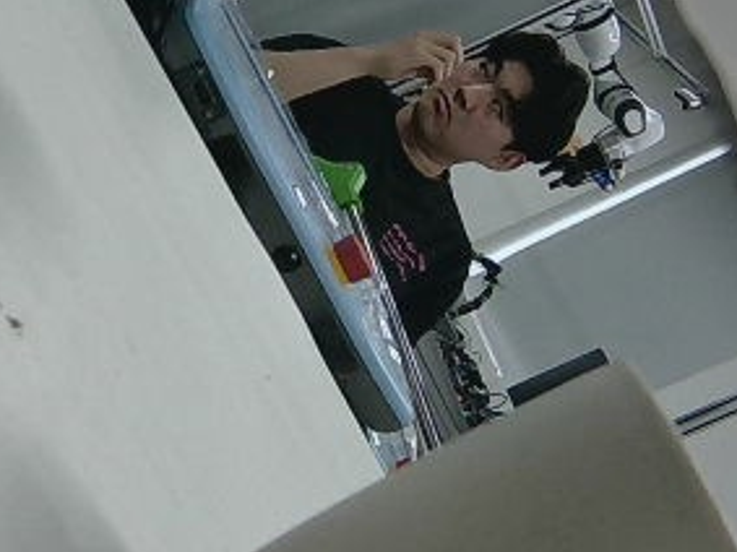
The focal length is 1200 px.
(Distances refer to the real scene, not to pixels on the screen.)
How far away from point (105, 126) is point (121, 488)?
0.16 meters

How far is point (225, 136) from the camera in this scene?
0.67 metres

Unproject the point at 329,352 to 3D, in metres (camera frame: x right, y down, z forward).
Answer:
(-0.024, 0.046, 0.736)

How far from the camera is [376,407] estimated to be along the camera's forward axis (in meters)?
0.76

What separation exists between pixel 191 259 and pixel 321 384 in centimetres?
18.3

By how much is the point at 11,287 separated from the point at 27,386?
25mm

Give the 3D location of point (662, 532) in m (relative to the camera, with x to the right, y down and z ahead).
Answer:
(0.042, 0.036, 0.177)

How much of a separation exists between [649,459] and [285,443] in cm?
28.1

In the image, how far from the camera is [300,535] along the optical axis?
207 millimetres

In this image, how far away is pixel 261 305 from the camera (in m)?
0.53

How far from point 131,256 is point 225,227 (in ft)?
0.56

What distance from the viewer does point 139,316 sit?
331 millimetres

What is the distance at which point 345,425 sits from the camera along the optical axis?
2.015 feet

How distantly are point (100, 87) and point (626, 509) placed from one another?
0.27 m

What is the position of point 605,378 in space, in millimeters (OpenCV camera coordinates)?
(39, 17, 203)

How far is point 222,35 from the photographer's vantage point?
69.1 cm

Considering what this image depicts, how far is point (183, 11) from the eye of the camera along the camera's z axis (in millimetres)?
659

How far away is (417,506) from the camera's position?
0.639 ft
